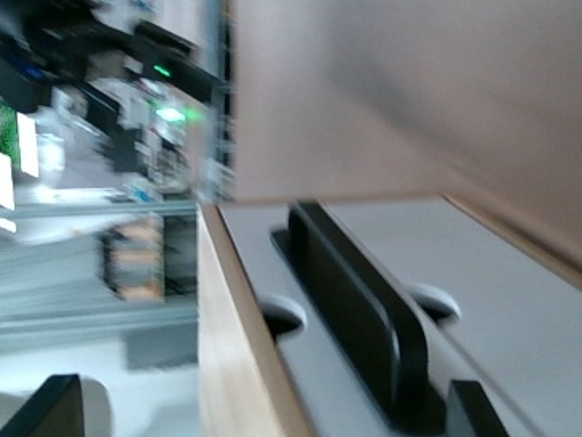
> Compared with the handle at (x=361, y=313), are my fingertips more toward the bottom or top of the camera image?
Bottom.
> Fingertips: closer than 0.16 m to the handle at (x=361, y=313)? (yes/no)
Yes.
